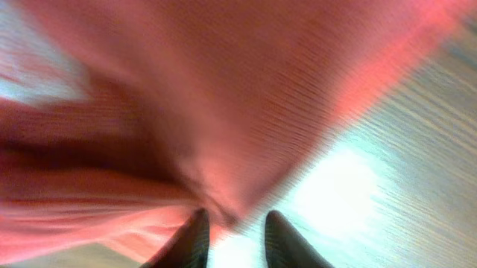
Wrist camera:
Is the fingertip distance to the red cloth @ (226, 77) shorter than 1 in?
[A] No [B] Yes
A
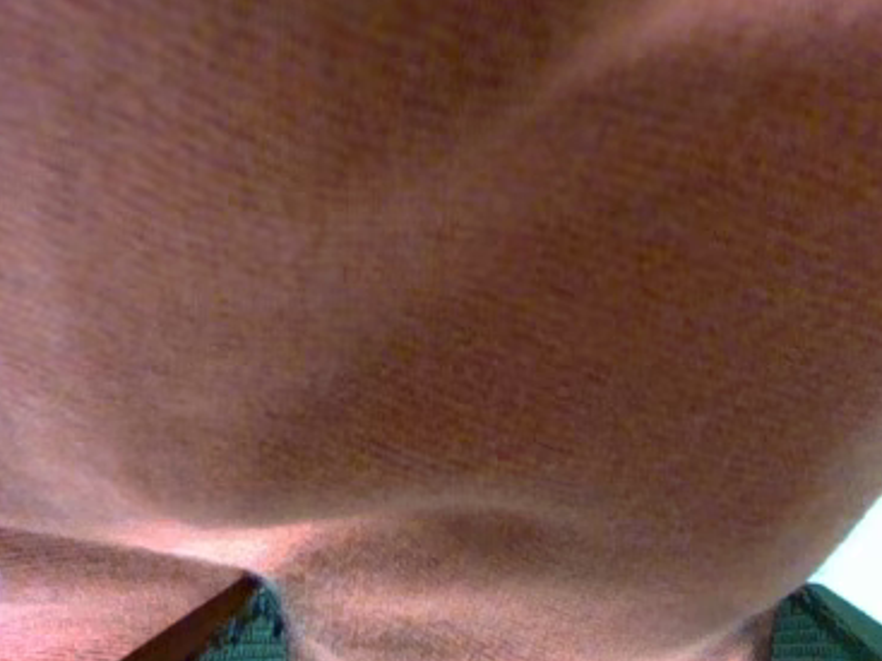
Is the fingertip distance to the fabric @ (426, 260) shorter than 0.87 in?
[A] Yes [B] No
B
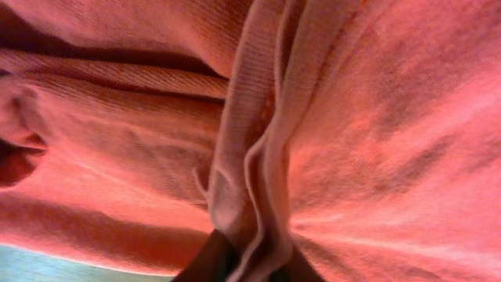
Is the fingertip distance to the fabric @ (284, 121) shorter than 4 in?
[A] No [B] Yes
B
